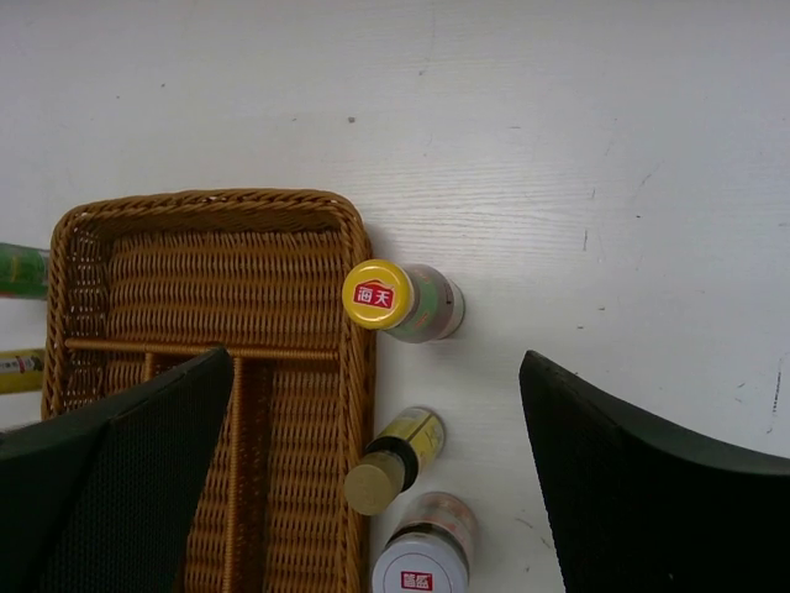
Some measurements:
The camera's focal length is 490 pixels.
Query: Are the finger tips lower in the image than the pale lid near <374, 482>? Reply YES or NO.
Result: NO
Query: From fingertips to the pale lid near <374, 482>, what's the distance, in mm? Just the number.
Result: 135
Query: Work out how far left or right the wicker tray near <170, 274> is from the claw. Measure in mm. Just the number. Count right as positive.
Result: -212
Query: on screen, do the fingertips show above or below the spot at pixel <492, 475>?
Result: above
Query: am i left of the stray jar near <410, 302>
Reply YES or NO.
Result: YES
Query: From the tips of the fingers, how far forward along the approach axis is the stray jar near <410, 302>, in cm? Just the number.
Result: 6.3
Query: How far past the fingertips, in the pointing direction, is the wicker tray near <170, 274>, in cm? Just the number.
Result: 23.1
